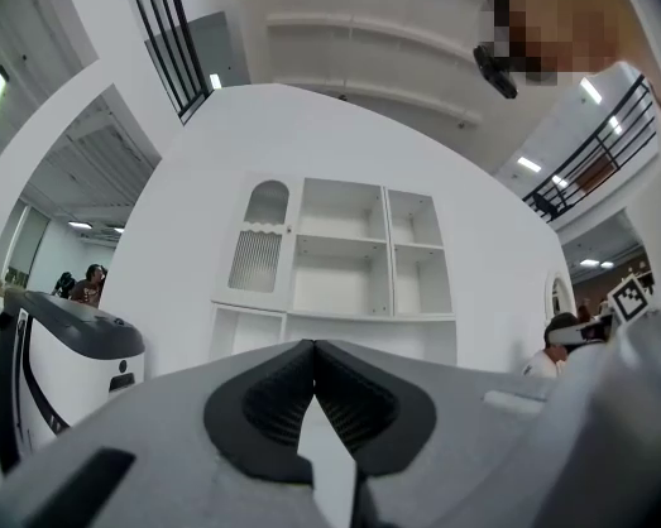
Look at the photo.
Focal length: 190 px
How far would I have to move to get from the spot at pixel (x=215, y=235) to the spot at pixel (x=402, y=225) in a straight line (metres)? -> 1.117 metres
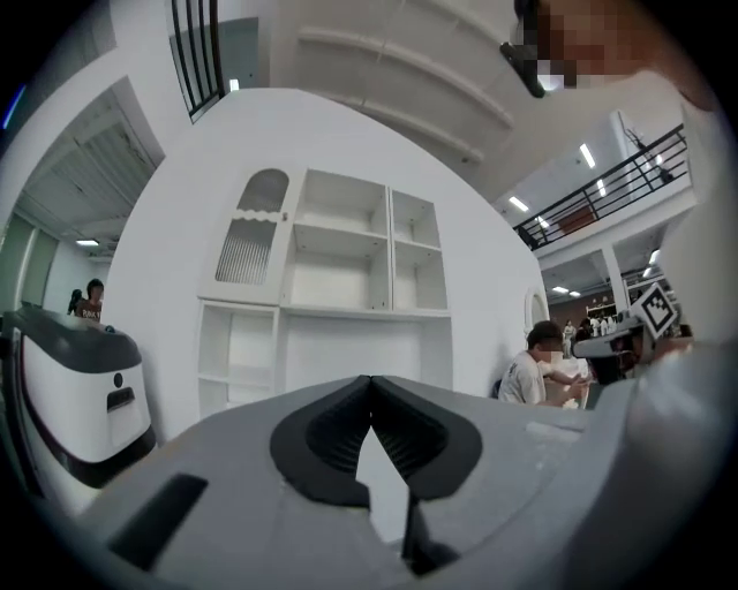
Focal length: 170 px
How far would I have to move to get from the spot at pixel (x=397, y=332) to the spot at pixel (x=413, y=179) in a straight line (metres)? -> 1.201 metres
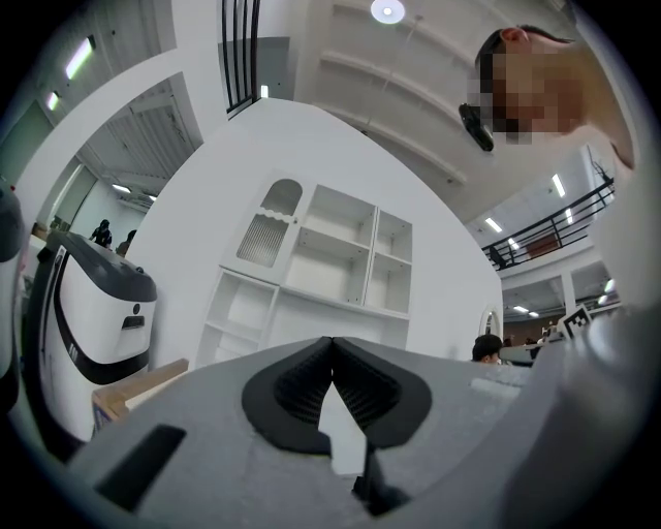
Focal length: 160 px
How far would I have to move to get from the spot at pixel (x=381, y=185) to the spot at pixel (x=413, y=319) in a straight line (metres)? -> 1.220 metres
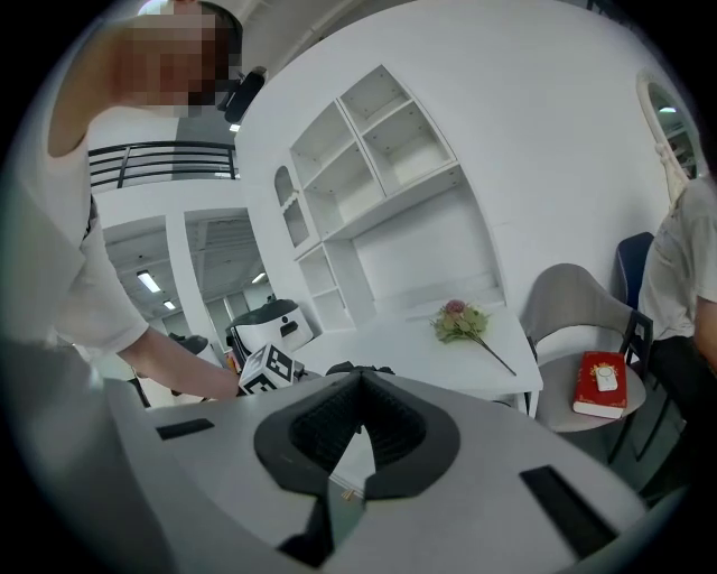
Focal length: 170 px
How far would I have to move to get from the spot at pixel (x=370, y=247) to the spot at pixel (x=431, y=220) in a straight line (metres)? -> 0.381 metres
